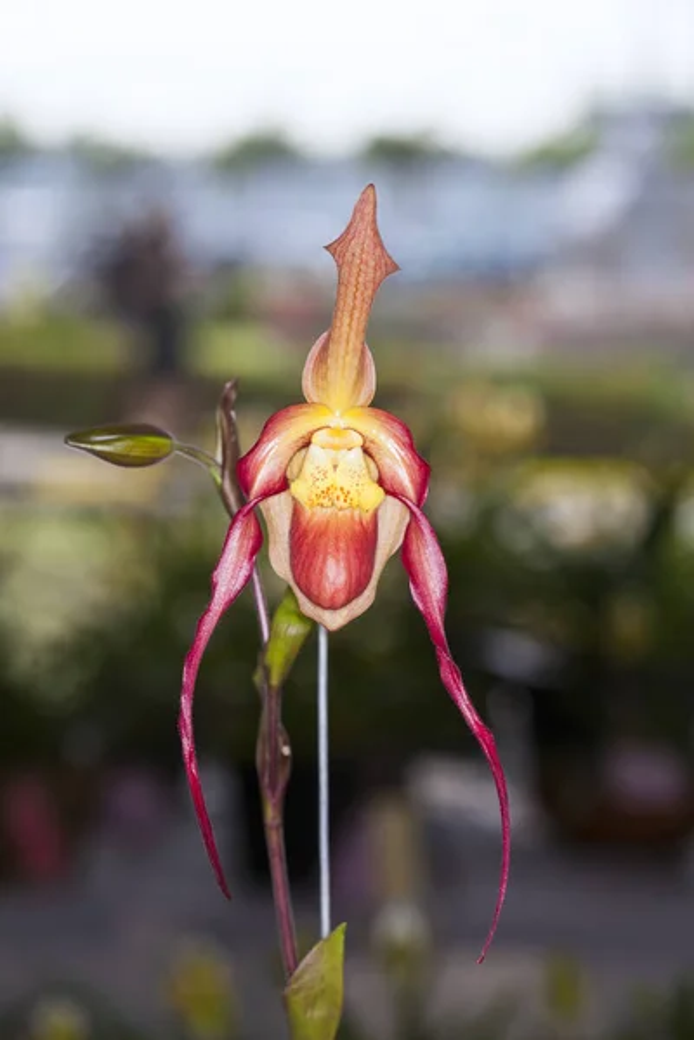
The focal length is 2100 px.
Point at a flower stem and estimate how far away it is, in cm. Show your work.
Location: (269, 702)
Edge pixels: (228, 385), (290, 973)
Size in pixels = sqrt((290 - 228)^2 + (973 - 385)^2) = 591 px
True size: about 13.0 cm
Distance from the camera = focal length * true size / size in pixels = 2100 * 13.0 / 591 = 46.2 cm
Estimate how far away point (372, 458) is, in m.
0.444
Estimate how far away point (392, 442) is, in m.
0.437
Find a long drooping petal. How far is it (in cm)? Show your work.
Location: (434, 614)
Edge pixels: (410, 503), (483, 957)
Size in pixels = sqrt((483 - 410)^2 + (957 - 503)^2) = 460 px
True size: about 9.4 cm
Distance from the camera = focal length * true size / size in pixels = 2100 * 9.4 / 460 = 42.9 cm
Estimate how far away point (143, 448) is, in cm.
46.1
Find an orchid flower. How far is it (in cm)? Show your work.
Location: (340, 508)
Edge pixels: (361, 196), (481, 955)
Size in pixels = sqrt((481 - 361)^2 + (955 - 196)^2) = 768 px
True size: about 16.0 cm
Distance from the camera = focal length * true size / size in pixels = 2100 * 16.0 / 768 = 43.8 cm
